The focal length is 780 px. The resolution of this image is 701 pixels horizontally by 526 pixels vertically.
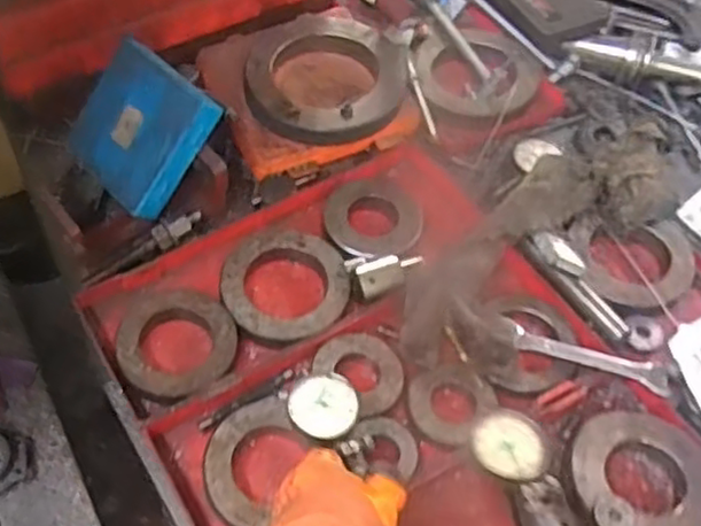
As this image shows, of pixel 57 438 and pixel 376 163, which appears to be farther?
pixel 57 438

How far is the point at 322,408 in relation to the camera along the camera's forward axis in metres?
0.595

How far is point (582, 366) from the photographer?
0.725 m

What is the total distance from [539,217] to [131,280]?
392 mm

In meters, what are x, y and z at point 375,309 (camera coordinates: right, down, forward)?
(0.021, 0.043, 0.736)

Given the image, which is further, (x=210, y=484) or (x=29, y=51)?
(x=29, y=51)

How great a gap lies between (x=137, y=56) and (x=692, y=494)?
613mm

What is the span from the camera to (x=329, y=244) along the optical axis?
76.4 centimetres

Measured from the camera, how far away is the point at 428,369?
2.332 ft

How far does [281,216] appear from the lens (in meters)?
0.793

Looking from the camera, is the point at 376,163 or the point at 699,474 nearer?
the point at 699,474

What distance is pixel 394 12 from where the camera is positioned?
0.846m

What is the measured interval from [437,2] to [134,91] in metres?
0.401

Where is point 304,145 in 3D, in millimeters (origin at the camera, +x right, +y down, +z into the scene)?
(-50, -123, 818)

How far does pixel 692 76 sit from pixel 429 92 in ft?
0.979

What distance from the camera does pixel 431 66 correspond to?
91.7 centimetres

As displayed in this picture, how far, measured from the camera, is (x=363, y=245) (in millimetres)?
769

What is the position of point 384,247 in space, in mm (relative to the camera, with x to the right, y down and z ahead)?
(31, -15, 769)

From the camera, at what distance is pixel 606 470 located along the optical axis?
0.669 m

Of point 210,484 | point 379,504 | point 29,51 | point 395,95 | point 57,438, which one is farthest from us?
point 57,438

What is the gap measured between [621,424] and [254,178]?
42.4 cm

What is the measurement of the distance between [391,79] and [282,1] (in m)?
0.162

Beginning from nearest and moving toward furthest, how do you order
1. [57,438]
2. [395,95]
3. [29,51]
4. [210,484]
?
[210,484], [29,51], [395,95], [57,438]
